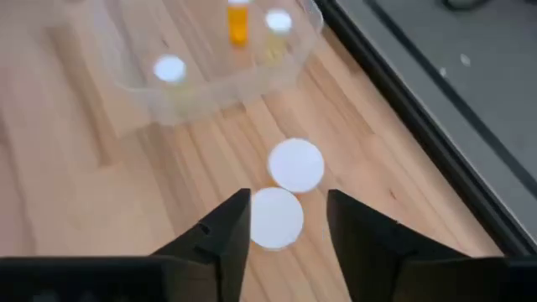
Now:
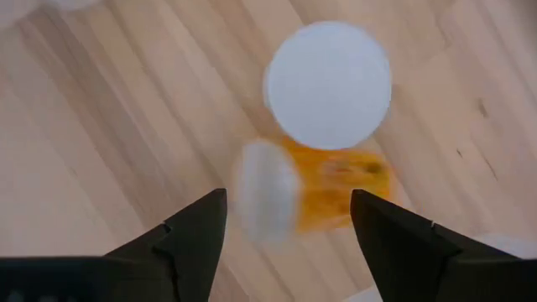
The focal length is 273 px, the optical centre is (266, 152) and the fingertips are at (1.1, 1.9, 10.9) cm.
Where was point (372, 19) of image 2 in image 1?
[323, 142]
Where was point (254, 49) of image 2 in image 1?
[260, 150]
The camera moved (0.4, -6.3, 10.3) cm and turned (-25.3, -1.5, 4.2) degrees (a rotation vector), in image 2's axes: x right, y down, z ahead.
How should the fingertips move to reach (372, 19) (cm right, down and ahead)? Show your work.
Same point in image 1: (323, 142)
Lens distortion: small
Without the rotation = (323, 142) rotated by (25.3, 1.5, -4.2) degrees = (333, 5)
Disparity in x = 333 − 372 = -39 px
Pixels from centre = 333 − 266 = 67 px
Depth = (focal length × move right − pixels from centre × move ahead) ÷ disparity = (273 × 0.4 − 67 × 10.3) ÷ (-39) = (109.2 − 690.1) ÷ (-39) = -580.9 ÷ (-39) = 14.9 cm
Right of the camera = (x − centre x) × depth ÷ focal length = (372 − 266) × 14.9 ÷ 273 = 5.8 cm
Down from the camera = (y − centre y) × depth ÷ focal length = (19 − 152) × 14.9 ÷ 273 = -7.3 cm
Offset = (right, down, depth) − fingertips = (5.8, -7.3, 14.9) − (1.1, 1.9, 10.9) = (4.7, -9.2, 4.0) cm
If I closed now, would that point be between the fingertips? no
